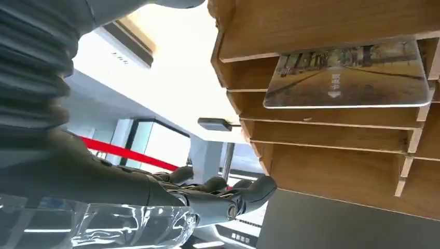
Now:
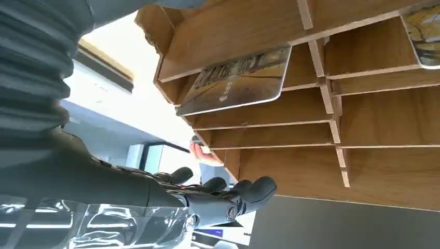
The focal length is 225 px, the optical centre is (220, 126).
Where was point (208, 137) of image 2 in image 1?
[252, 128]
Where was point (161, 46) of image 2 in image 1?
[223, 19]
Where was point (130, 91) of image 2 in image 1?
[149, 65]
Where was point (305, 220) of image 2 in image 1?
[319, 218]
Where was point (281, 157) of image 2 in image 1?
[320, 157]
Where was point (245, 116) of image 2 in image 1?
[307, 111]
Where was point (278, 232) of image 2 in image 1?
[290, 228]
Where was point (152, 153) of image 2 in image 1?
[141, 131]
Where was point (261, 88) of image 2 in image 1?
[394, 89]
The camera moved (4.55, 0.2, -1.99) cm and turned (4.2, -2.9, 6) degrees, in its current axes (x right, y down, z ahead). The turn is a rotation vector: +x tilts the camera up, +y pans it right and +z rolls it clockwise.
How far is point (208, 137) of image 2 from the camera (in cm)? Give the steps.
Same point in image 1: (252, 128)
Lens distortion: small
With the camera's turn undone = (252, 128) rotated by (-4.2, 2.9, -6) degrees = (265, 141)
Parallax in x = 265 - 208 = 57 px
Pixels from centre = 265 - 220 = 45 px
Depth = (focal length * move right - pixels from centre * move ahead) / parallax = (225 * 4.55 - 45 * (-1.99)) / 57 = (1023.75 - (-89.55)) / 57 = 1113.3 / 57 = 19.5 cm
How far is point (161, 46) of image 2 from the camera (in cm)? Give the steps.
Same point in image 1: (223, 19)
Lens distortion: small
With the camera's turn undone = (223, 19) rotated by (-4.2, 2.9, -6) degrees = (224, 38)
Parallax in x = 224 - 161 = 63 px
Pixels from centre = 224 - 220 = 4 px
Depth = (focal length * move right - pixels from centre * move ahead) / parallax = (225 * 4.55 - 4 * (-1.99)) / 63 = (1023.75 - (-7.96)) / 63 = 1031.71 / 63 = 16.4 cm
